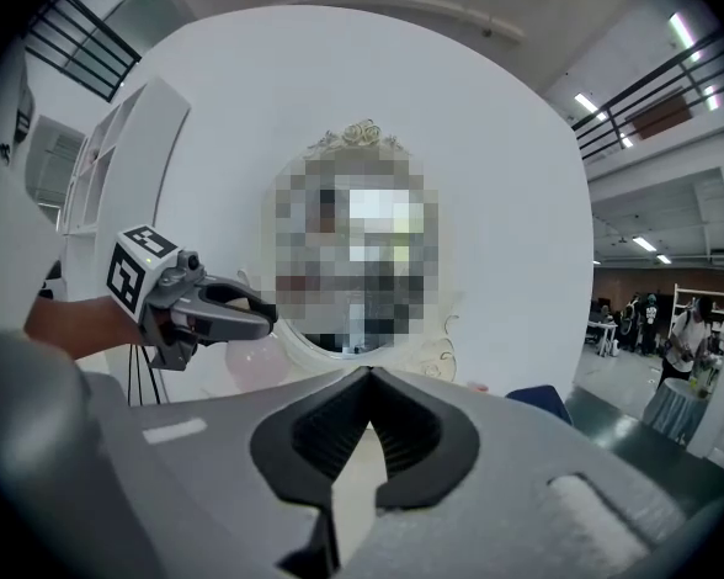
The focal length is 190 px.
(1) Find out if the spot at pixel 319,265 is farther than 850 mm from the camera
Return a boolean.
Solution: false
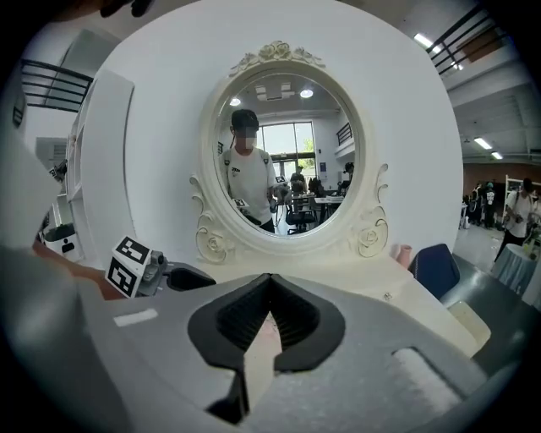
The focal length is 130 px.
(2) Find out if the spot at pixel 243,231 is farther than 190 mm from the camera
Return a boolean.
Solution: true
